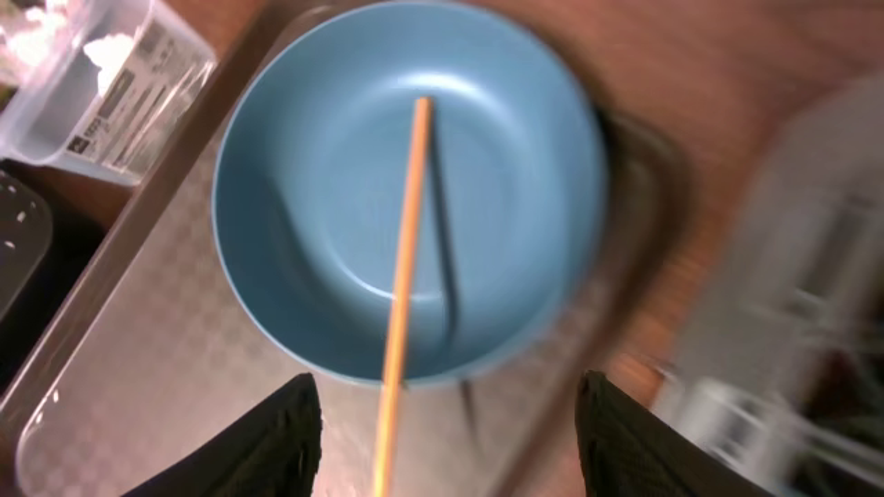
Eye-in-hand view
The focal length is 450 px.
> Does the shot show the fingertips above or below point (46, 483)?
Above
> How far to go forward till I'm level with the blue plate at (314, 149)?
Approximately 8.1 inches
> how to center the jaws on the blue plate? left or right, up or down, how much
Left by 3.1 inches; up by 0.4 inches
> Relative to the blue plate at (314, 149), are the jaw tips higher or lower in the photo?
Lower
